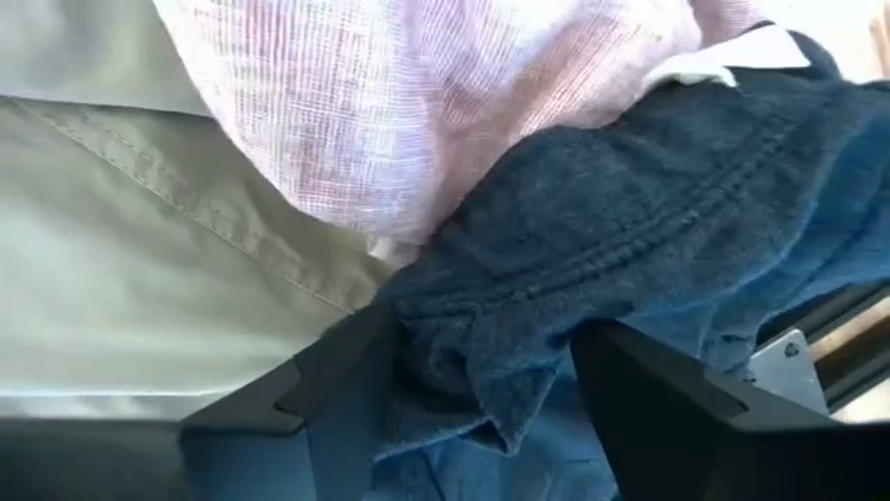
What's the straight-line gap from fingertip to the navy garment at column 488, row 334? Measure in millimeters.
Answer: Approximately 15 millimeters
